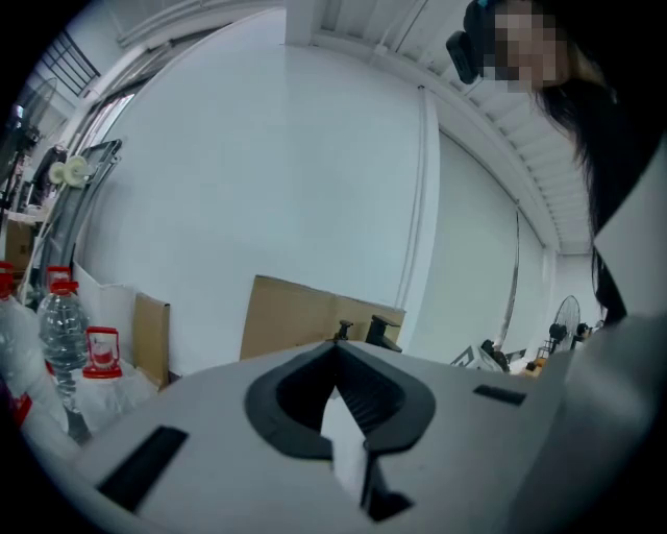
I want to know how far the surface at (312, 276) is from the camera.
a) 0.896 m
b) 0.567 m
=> b) 0.567 m
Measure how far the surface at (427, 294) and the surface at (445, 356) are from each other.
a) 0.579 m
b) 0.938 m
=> a) 0.579 m
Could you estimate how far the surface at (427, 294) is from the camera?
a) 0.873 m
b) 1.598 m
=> a) 0.873 m
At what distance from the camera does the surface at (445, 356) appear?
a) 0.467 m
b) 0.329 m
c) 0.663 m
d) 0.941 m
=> d) 0.941 m
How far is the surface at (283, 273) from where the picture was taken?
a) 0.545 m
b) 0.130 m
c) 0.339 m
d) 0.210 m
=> a) 0.545 m
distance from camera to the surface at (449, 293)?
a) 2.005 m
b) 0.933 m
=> b) 0.933 m
